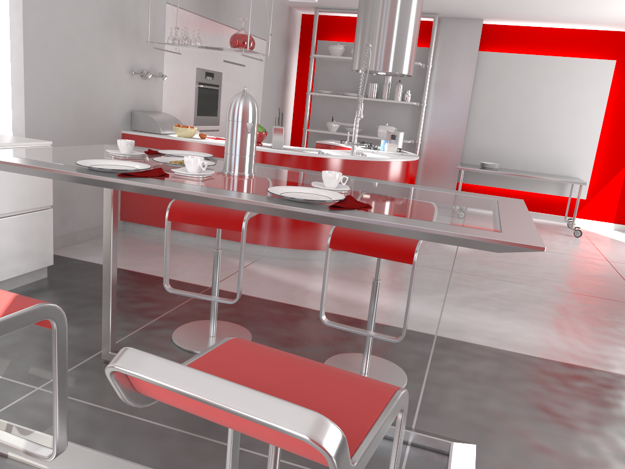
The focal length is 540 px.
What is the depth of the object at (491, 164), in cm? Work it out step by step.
Opposite edges: (480, 164), (499, 164)
Real size ≈ 25.4 cm
Apparent size = 499 - 480 = 19 px
Distance from the camera = focal length · real size / apparent size = 540 · 25.4 / 19 = 721.9 cm
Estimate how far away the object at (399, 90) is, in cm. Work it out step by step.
Opposite edges: (399, 80), (396, 101)
Real size ≈ 27.8 cm
Apparent size = √((399 - 396)² + (101 - 80)²) = 21 px
Distance from the camera = focal length · real size / apparent size = 540 · 27.8 / 21 = 714.9 cm
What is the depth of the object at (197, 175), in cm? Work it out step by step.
Opposite edges: (171, 170), (214, 173)
Real size ≈ 13.5 cm
Apparent size = √((214 - 171)² + (173 - 170)²) = 43 px
Distance from the camera = focal length · real size / apparent size = 540 · 13.5 / 43 = 169.5 cm
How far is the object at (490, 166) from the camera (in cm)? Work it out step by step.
Opposite edges: (480, 165), (499, 166)
Real size ≈ 25.4 cm
Apparent size = √((499 - 480)² + (166 - 165)²) = 19 px
Distance from the camera = focal length · real size / apparent size = 540 · 25.4 / 19 = 721.9 cm
